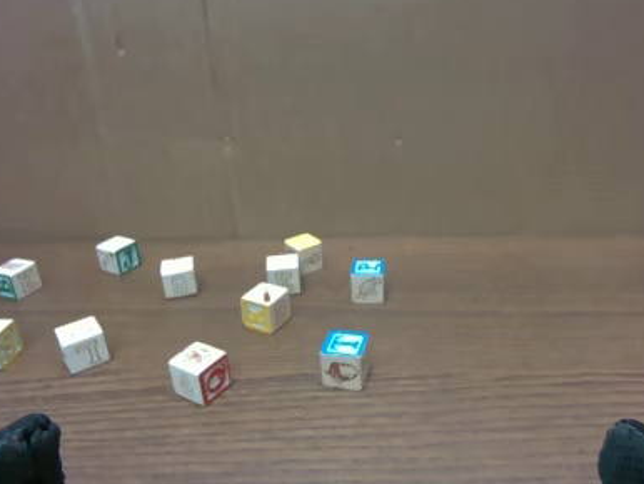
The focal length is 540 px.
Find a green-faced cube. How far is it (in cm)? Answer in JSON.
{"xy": [117, 251], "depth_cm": 56.8}
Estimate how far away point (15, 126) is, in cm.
62.5
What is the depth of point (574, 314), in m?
0.47
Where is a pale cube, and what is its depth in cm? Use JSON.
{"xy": [79, 336], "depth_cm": 42.3}
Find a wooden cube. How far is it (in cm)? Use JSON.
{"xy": [199, 368], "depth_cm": 37.7}
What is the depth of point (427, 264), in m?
0.57
